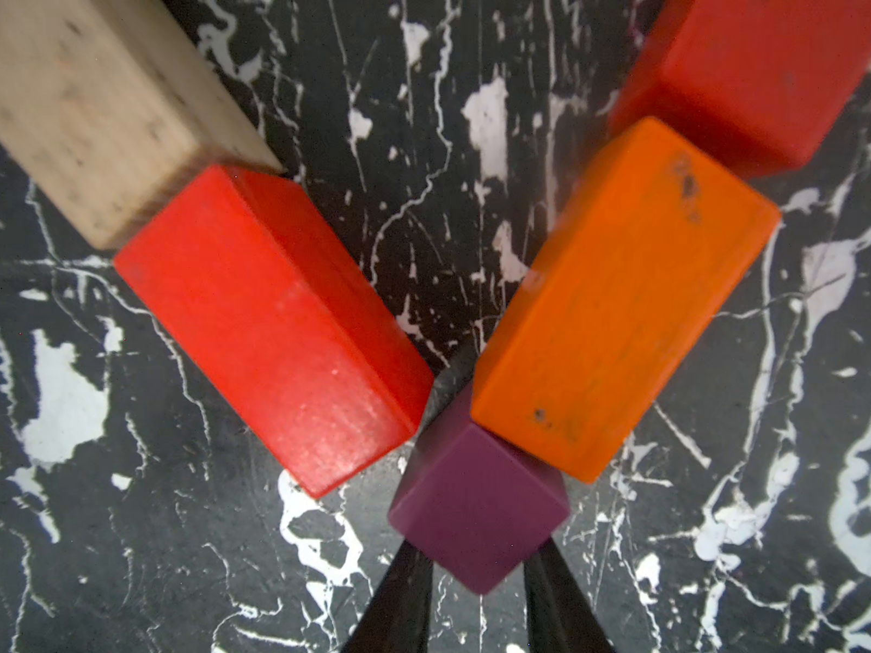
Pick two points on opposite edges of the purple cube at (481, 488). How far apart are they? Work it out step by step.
Real size: about 3.0 cm
Endpoints: (420, 550), (520, 450)
Apparent size = sqrt((520 - 420)^2 + (550 - 450)^2) = 141 px
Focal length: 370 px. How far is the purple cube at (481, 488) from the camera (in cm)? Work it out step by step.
Distance from the camera = focal length * real size / apparent size = 370 * 3.0 / 141 = 7.9 cm
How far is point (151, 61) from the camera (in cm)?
6.6
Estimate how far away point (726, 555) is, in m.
0.114
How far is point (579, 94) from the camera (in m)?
0.086
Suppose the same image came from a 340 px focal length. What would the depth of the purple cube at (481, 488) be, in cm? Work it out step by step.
Distance from the camera = focal length * real size / apparent size = 340 * 3.0 / 141 = 7.2 cm
